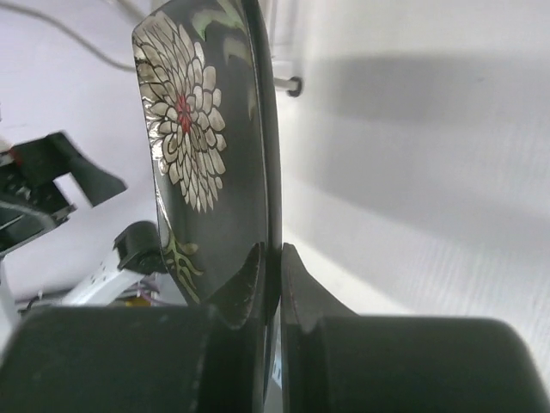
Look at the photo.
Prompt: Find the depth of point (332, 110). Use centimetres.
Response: roughly 35.8 cm

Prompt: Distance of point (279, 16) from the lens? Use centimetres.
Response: roughly 42.4 cm

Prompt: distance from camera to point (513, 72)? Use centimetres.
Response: roughly 21.9 cm

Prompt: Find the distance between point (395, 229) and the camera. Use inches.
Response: roughly 11.9 in

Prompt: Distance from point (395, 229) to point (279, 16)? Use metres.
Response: roughly 0.308 m

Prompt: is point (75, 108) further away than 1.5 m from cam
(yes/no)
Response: no

